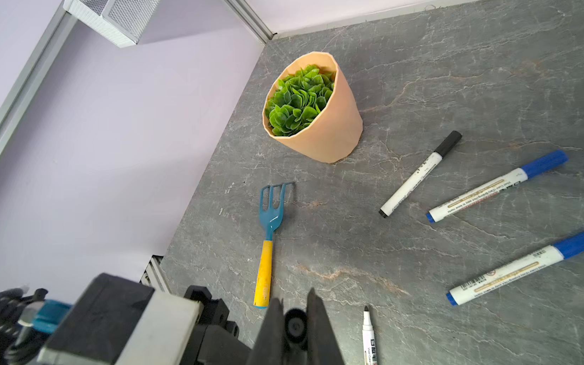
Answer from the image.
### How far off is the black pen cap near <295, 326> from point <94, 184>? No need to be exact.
69 cm

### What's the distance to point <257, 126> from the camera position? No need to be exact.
60 cm

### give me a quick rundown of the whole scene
A grey, stone-patterned surface meets pale walls, with a peach pot of green leaves near the back. A small fork with blue tines and a yellow handle lies in front of it, and four white-bodied markers with blue or black ends are spread to the right and front. Parts of the robot or gripper show along the bottom edge.

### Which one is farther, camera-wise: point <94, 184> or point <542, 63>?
point <94, 184>

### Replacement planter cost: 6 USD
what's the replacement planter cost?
It's 6 USD.

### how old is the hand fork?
Can't tell its age from a photo.

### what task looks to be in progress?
Probably picking up a marker

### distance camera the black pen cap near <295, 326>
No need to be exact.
8 cm

